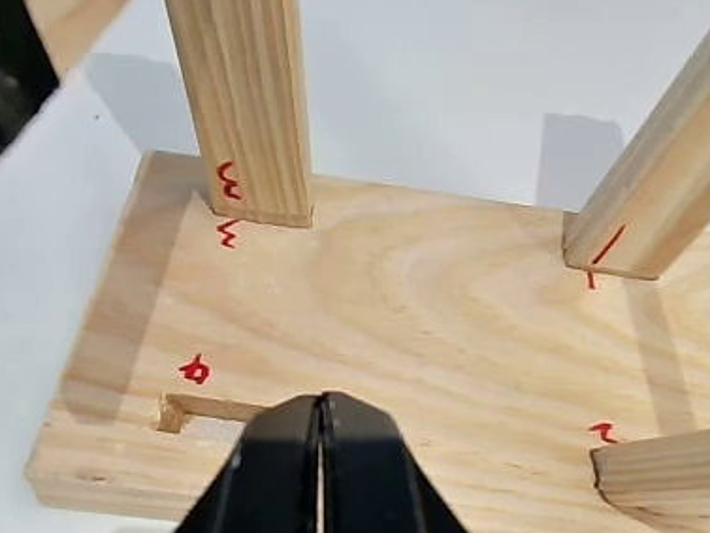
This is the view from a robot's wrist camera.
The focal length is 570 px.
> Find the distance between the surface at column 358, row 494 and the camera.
The depth is 66mm.
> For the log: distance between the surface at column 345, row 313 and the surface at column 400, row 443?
Roughly 120mm in a straight line.
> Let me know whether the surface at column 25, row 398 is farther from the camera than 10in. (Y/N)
N
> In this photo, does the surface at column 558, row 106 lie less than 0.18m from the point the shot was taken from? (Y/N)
N
